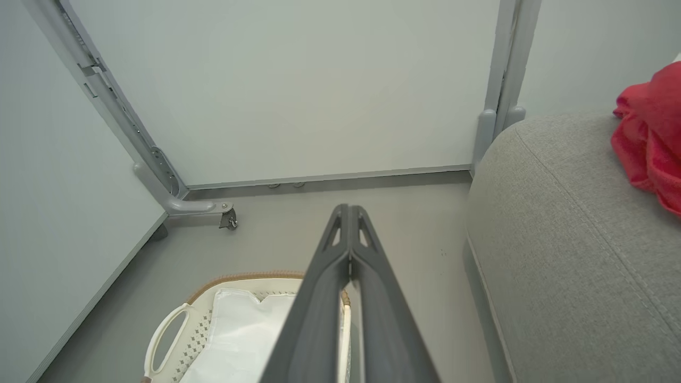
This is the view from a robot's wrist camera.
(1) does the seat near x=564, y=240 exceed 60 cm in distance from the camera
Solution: no
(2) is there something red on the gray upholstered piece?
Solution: yes, there's a red cloth on it.
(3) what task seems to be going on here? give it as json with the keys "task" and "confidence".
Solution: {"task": "moving cloth items into or out of a basket", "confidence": "low"}
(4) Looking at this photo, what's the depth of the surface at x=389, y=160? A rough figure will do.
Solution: 76 cm
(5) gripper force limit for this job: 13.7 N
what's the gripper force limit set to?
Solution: 13.7 N
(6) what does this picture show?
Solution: a gray gripper points out over a floor with a pale basket holding something white, a gray upholstered piece with red cloth on it, and white panels around the area.
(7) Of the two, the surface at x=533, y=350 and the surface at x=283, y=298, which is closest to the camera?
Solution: the surface at x=533, y=350
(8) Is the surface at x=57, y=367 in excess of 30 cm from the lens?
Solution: yes
